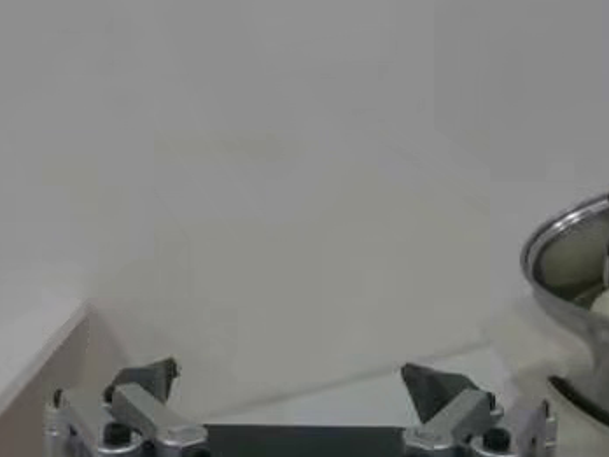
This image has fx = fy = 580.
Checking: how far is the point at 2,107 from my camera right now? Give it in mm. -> 685 mm
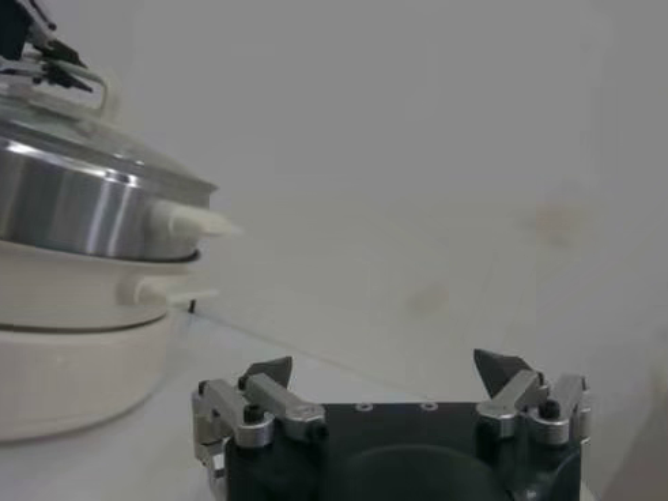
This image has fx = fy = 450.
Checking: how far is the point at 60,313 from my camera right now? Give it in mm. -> 326 mm
